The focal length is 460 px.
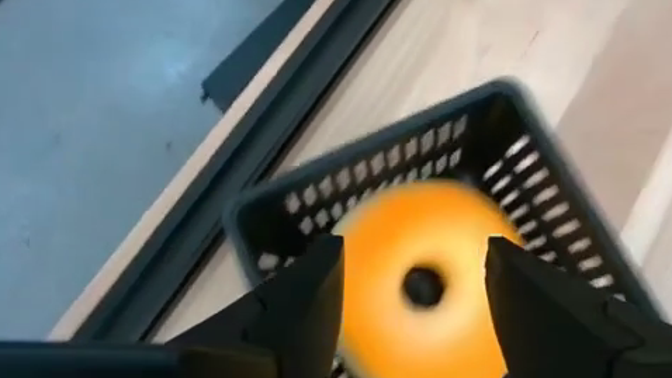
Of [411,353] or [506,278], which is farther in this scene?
[411,353]

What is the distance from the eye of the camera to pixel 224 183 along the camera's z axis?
207 mm

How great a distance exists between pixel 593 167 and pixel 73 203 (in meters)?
1.271

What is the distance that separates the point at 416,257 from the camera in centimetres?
15.1

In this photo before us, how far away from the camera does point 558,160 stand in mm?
155

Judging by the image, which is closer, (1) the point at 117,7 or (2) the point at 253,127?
(2) the point at 253,127

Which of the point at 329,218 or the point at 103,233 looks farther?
the point at 103,233

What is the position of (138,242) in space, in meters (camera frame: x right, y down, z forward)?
(-0.084, 0.023, 0.203)

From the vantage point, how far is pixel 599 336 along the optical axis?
0.059m

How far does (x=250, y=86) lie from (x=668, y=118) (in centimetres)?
20.4

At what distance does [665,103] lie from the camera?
0.208 metres

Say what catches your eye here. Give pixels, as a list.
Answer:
- donut (423,291)
- basket (536,172)

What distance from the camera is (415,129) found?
0.533 feet

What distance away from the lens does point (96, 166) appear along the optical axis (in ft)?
4.014

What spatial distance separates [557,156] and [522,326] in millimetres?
92

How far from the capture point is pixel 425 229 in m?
0.153

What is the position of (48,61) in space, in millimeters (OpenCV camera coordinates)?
(-803, -359, 1321)

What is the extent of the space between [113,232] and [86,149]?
24.5 centimetres
